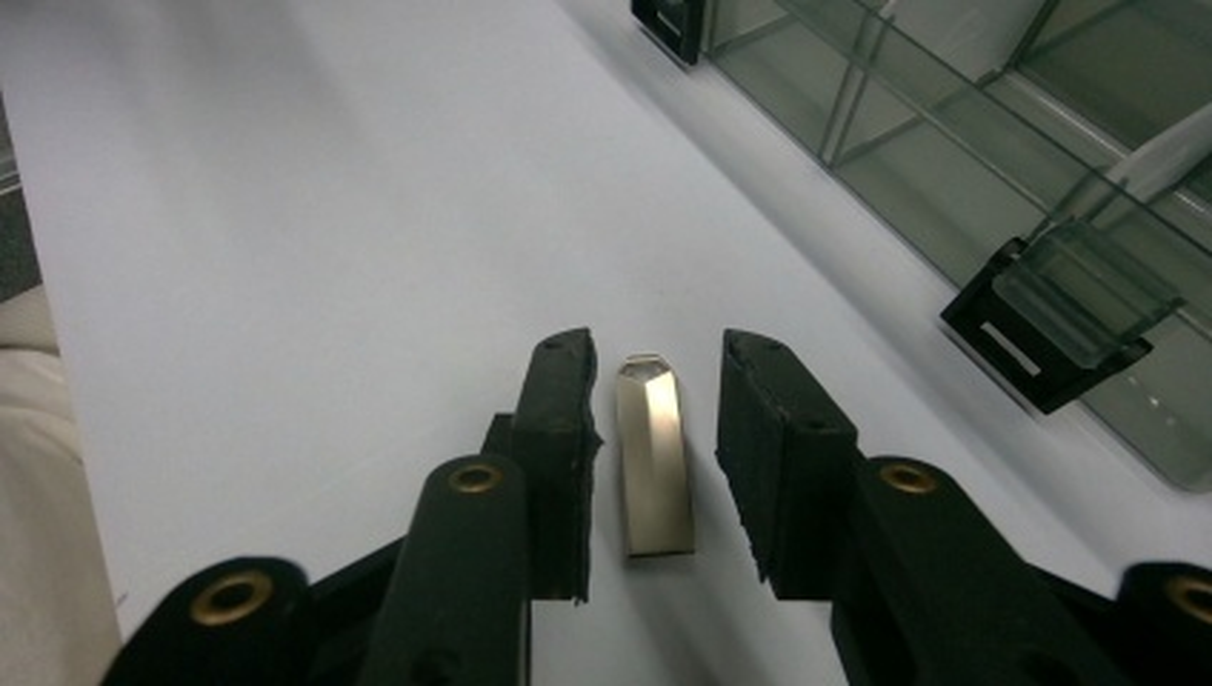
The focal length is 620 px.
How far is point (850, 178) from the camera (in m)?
0.143
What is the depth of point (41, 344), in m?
0.223
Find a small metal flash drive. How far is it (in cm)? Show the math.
Pixel: (656, 455)
Edge pixels: (644, 355), (660, 551)
Span in pixels = √((660 − 644)² + (551 − 355)²) = 197 px
Actual span ≈ 3.8 cm
Distance from the camera = focal length × actual span ÷ span in pixels = 620 × 3.8 ÷ 197 = 12.0 cm
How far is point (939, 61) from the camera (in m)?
0.107
